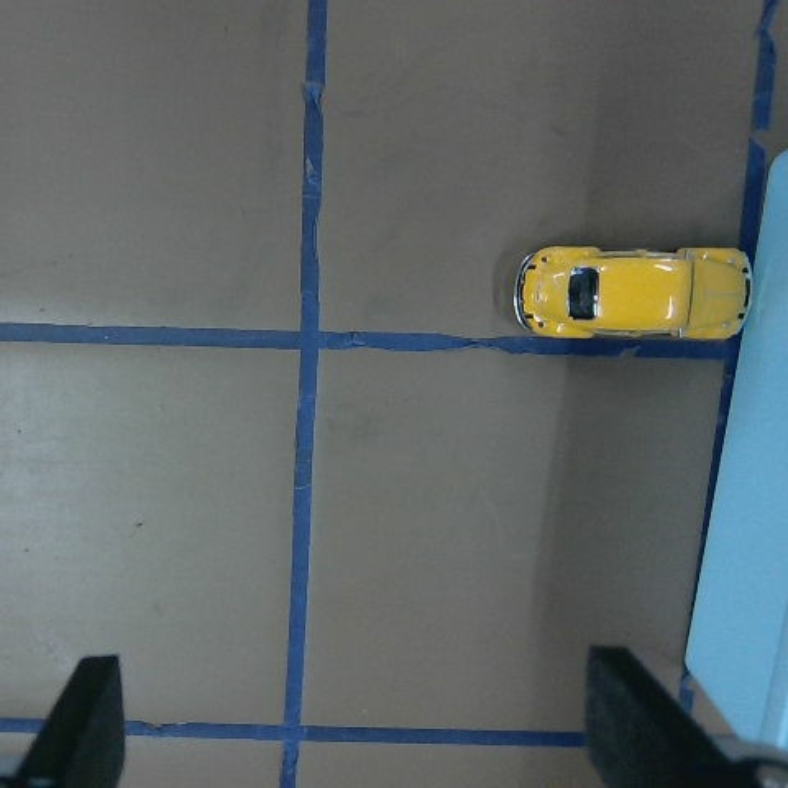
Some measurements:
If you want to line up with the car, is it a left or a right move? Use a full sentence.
Relative to the gripper, the car is on the right.
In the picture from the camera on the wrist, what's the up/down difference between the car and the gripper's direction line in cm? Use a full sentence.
The TCP, moving up or down in the tool frame to center on the car, needs to go 8.9 cm up.
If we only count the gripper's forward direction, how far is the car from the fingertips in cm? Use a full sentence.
Only counting the approach direction, the car is forward of the fingertip plane by 23.8 cm.
